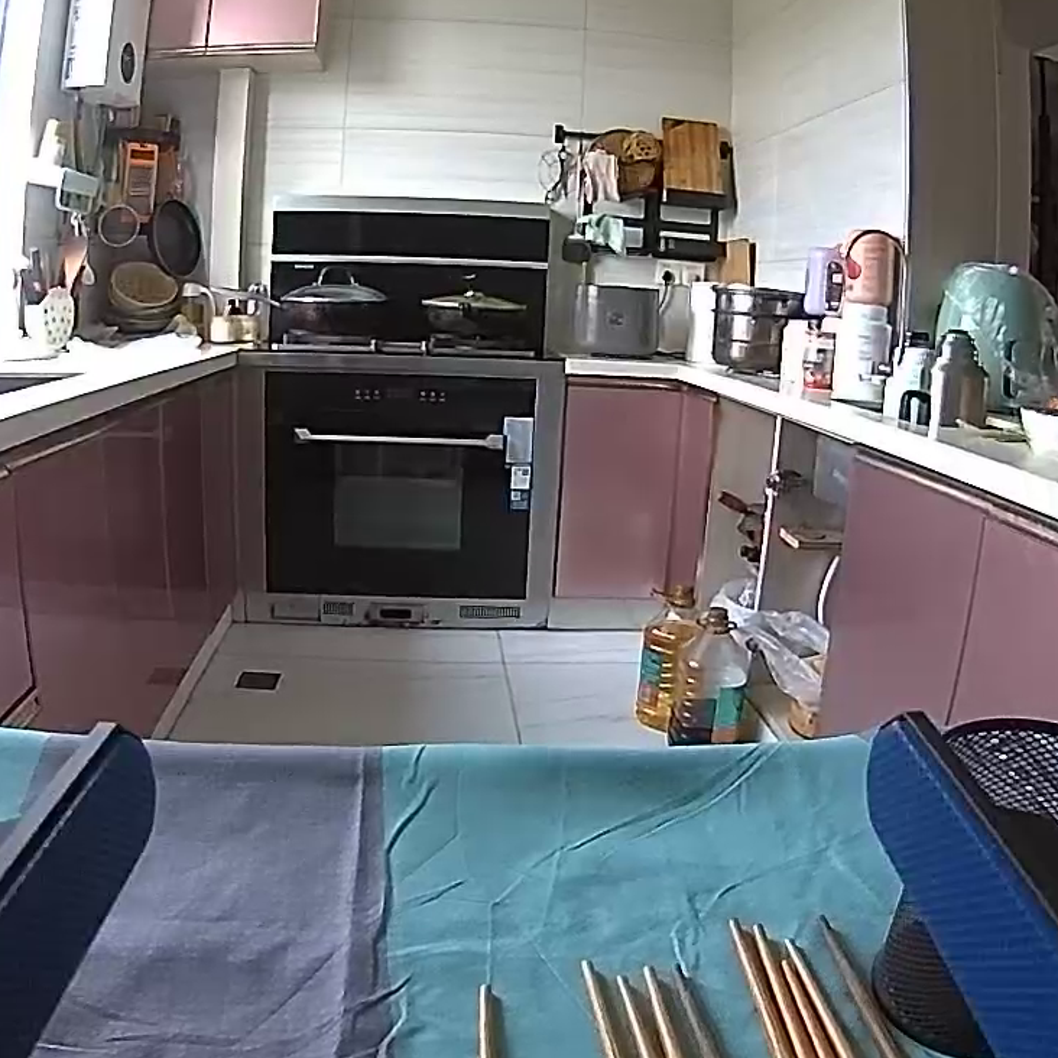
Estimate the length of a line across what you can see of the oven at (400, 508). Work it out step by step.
Real size ≈ 75.3 cm
Opposite edges: (398, 623), (404, 353)
Size in the image = √((404 − 398)² + (623 − 353)²) = 270 px
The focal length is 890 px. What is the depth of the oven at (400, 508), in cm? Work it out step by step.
Distance = focal length × real size ÷ size in the image = 890 × 75.3 ÷ 270 = 248.2 cm
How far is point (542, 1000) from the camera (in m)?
0.263
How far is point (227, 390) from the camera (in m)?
2.282
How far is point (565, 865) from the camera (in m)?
0.340
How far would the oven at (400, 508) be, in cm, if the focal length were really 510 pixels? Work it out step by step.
Distance = focal length × real size ÷ size in the image = 510 × 75.3 ÷ 270 = 142.2 cm
